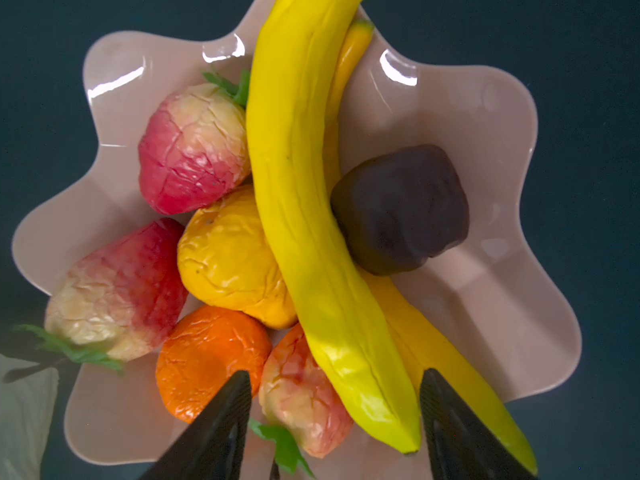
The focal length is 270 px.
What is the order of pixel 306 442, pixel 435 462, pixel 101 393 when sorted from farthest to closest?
pixel 101 393 > pixel 306 442 > pixel 435 462

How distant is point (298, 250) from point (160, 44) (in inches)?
4.44

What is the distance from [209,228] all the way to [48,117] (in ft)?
0.620

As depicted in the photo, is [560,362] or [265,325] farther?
[265,325]

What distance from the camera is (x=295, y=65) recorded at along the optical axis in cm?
9.6

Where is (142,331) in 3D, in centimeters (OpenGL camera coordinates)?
(-8.4, -4.0, -13.2)

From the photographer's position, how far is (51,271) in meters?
0.140

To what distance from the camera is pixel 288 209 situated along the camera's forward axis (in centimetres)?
10.5

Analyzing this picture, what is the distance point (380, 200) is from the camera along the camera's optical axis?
104 mm

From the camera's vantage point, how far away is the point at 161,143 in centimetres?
11.5

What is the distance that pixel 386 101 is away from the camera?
12.8 cm

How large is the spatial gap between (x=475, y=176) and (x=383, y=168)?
0.163ft

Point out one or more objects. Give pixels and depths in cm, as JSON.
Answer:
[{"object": "orange ball", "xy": [208, 361], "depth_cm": 14.3}, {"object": "wavy pink dish", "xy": [499, 270], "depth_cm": 12.7}, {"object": "long yellow banana", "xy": [303, 208], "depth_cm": 10.5}, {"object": "yellow-orange ball", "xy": [229, 257], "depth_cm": 12.2}]

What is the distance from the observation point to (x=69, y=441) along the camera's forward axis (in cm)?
14.2

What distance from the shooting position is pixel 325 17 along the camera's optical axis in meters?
0.093

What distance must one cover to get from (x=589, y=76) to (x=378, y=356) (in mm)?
193

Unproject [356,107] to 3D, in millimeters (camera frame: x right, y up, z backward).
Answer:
(19, 62, -132)

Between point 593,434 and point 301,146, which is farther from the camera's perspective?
point 593,434
